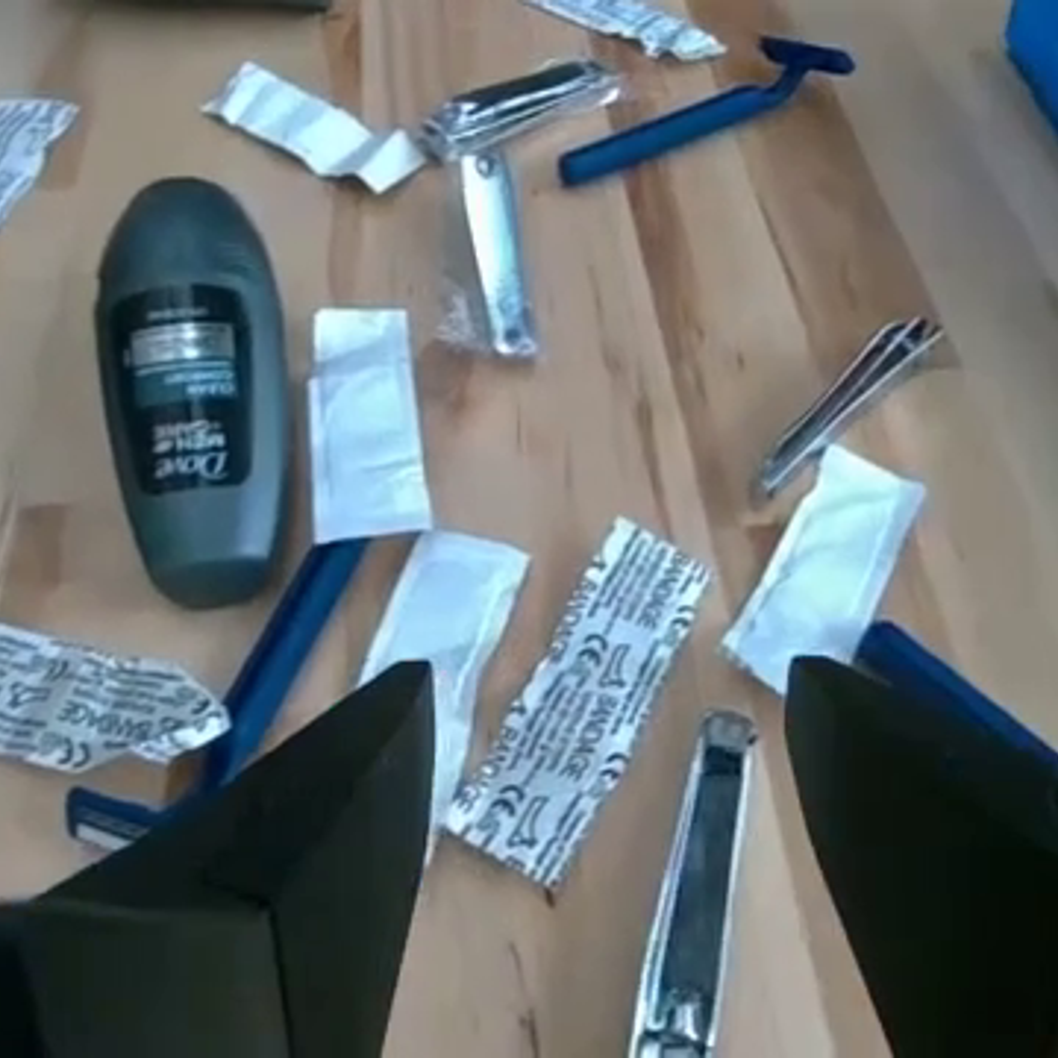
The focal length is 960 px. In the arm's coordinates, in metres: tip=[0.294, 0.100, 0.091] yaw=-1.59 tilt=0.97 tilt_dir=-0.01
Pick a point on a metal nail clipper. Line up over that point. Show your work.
Metal nail clipper: pixel (683, 971)
Where the gripper would land: (595, 908)
Error right in the image ~ 0.016 m
Error up in the image ~ -0.012 m
Image right, in the arm's axes = (cos(yaw), sin(yaw)) = (cos(-1.59), sin(-1.59)) = (-0.019, -1.000)
Image up, in the arm's axes = (-sin(yaw), cos(yaw)) = (1.000, -0.019)
Move = error right * image right + error up * image up = 0.016 * (-0.019, -1.000) + (-0.012) * (1.000, -0.019) = (-0.012, -0.016) m
Target = tip + move = (0.294, 0.100) + (-0.012, -0.016) = (0.282, 0.084) m
Length of the move = sqrt((-0.012)**2 + (-0.016)**2) = 0.02000 m
Already lined up (within 0.02 m)? 0.02000 >= 0.02, so no
